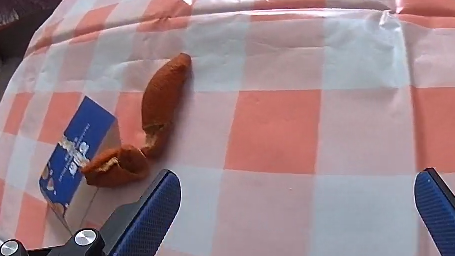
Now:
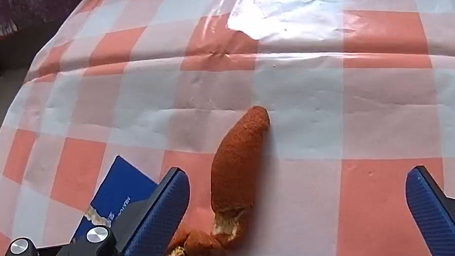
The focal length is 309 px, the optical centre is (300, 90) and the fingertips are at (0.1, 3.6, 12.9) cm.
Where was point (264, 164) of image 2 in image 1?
[183, 96]
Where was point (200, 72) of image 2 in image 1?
[149, 33]
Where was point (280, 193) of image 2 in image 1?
[191, 117]
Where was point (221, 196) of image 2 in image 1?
[146, 115]
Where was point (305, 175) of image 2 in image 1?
[211, 103]
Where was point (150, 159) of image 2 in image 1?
[109, 98]
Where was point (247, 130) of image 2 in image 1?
[169, 68]
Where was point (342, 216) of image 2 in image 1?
[233, 134]
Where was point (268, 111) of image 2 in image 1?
[192, 57]
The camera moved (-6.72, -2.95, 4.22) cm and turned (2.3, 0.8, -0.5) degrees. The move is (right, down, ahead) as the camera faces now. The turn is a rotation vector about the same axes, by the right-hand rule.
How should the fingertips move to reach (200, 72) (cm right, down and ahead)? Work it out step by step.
Same point in image 1: (149, 33)
Lens distortion: too large to triangulate
Estimated depth ≈ 20.5 cm
Right of the camera ≈ -6.9 cm
Down from the camera ≈ -1.2 cm
From the fingertips = (right, down, depth) - fingertips = (-6.9, -1.2, 20.5) - (0.1, 3.6, 12.9) = (-7.0, -4.8, 7.6) cm
Between the fingers? no
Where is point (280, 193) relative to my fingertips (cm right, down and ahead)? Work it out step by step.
Same point in image 1: (191, 117)
Lens distortion: small
With the camera's turn undone = (191, 117) rotated by (-2.3, -0.8, 0.5) degrees = (185, 129)
Shift in x = 185 - 280 = -95 px
Pixels from centre = 185 - 300 = -115 px
Depth = (focal length × move right - pixels from centre × move ahead) / shift = (309 × (-6.72) - (-115) × 4.22) / (-95) = (-2076.48 - (-485.3)) / (-95) = -1591.18 / (-95) = 16.7 cm
Right of the camera ≈ -1.1 cm
Down from the camera ≈ 5.8 cm
From the fingertips = (right, down, depth) - fingertips = (-1.1, 5.8, 16.7) - (0.1, 3.6, 12.9) = (-1.2, 2.2, 3.8) cm
Between the fingers? no
